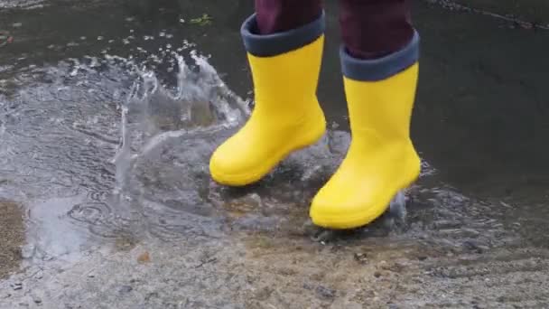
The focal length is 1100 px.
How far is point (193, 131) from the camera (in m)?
1.832
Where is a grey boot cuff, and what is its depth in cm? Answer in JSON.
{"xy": [280, 38], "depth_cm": 153.6}
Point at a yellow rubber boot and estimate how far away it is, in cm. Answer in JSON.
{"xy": [373, 140], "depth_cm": 150.3}
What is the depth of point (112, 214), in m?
1.578
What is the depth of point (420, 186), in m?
1.616
